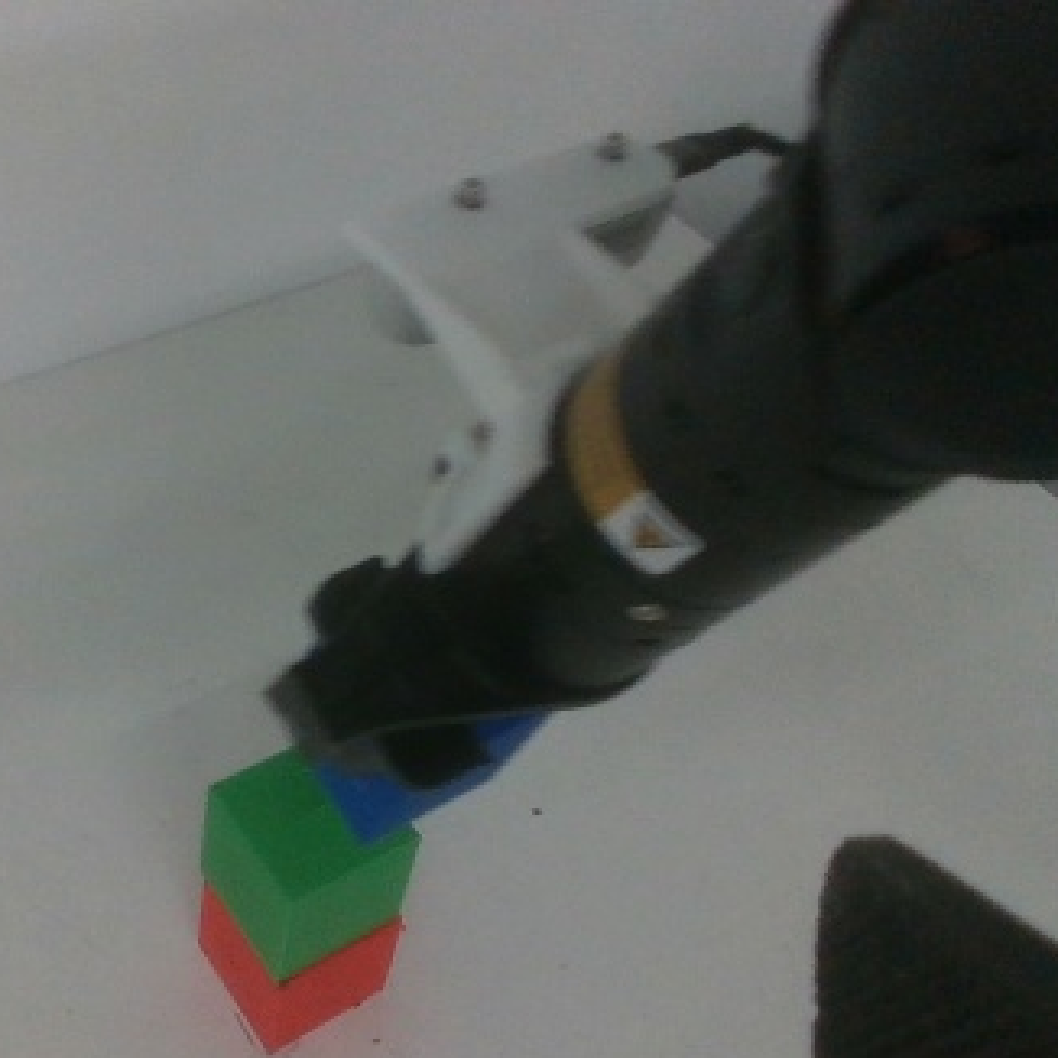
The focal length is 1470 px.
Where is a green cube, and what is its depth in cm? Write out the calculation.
Location: (309, 887)
Edges: (251, 766), (362, 933)
Size in the image = √((362 - 251)² + (933 - 766)²) = 201 px
Real size ≈ 6.6 cm
Distance from the camera = focal length × real size / size in the image = 1470 × 6.6 / 201 = 48.3 cm
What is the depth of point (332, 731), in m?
0.32
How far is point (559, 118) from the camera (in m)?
0.84
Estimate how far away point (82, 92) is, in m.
0.65
